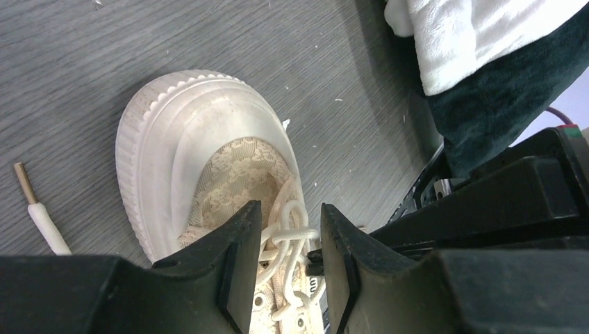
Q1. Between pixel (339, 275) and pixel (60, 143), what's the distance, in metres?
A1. ~0.137 metres

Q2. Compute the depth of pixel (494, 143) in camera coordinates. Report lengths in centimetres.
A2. The depth is 31.1 centimetres.

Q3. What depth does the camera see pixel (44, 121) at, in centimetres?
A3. Roughly 13.0 centimetres.

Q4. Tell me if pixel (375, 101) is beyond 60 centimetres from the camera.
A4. No.

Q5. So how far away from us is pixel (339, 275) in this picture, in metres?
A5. 0.082 metres from the camera.

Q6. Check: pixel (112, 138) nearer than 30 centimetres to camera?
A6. Yes.

